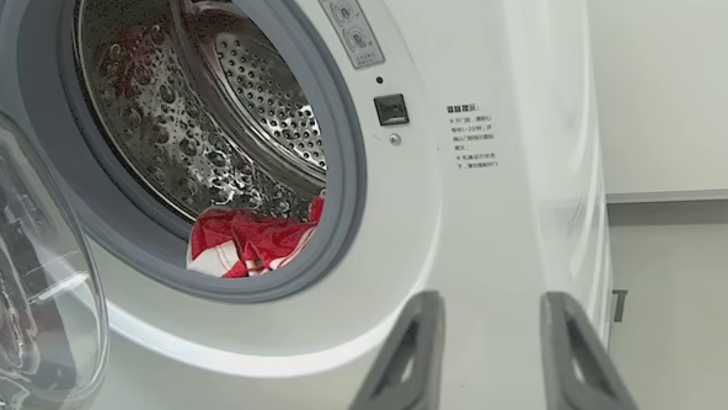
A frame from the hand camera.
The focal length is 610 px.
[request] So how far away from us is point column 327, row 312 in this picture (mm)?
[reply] I'd estimate 543 mm.
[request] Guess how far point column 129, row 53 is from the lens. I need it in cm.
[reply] Roughly 70.3 cm.
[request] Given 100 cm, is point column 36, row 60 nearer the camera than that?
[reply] yes
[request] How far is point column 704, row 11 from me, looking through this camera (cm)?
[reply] 80.6 cm, roughly.
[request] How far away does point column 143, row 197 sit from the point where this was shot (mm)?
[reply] Its depth is about 634 mm.
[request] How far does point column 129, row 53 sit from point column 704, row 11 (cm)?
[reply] Roughly 72.1 cm in a straight line.
